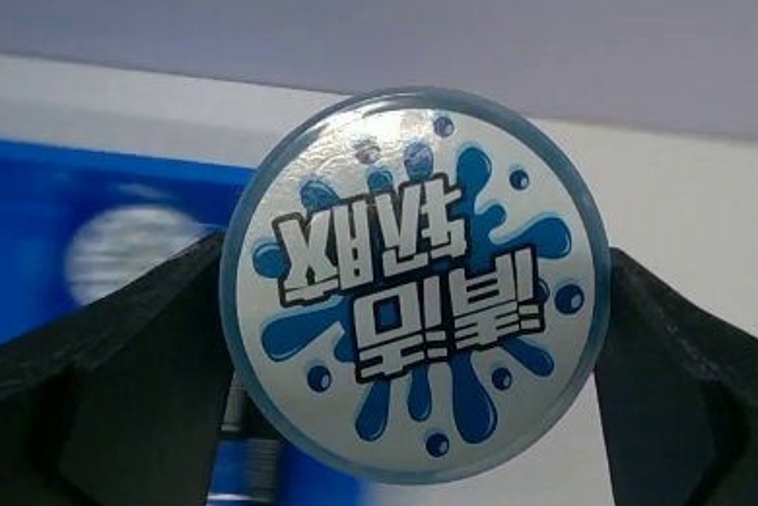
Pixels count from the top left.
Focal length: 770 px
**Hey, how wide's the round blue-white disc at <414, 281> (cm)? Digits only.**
5.9

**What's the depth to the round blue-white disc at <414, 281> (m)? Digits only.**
0.115

